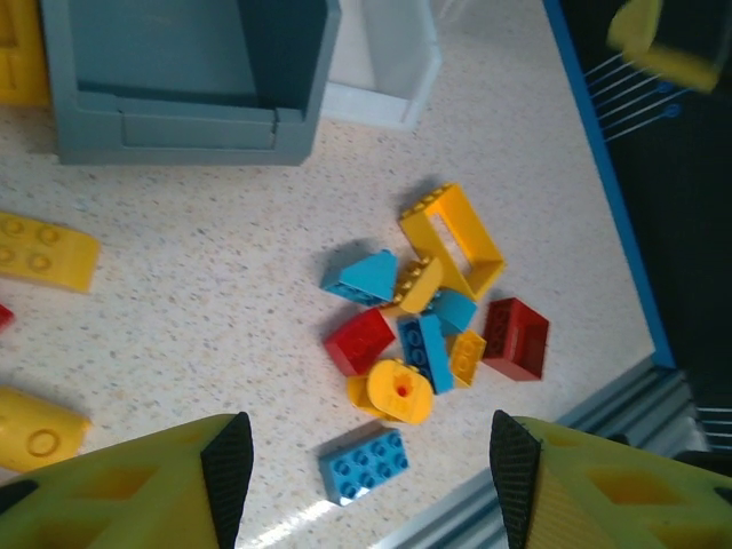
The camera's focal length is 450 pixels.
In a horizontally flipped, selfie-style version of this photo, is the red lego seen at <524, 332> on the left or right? Left.
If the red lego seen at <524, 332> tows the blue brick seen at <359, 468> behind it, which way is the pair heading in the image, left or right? Right.
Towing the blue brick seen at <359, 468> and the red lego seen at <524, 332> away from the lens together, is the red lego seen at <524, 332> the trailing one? No.
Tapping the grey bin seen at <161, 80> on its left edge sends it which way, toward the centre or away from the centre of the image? Toward the centre.
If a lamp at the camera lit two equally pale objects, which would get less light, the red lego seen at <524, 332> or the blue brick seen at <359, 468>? The red lego.
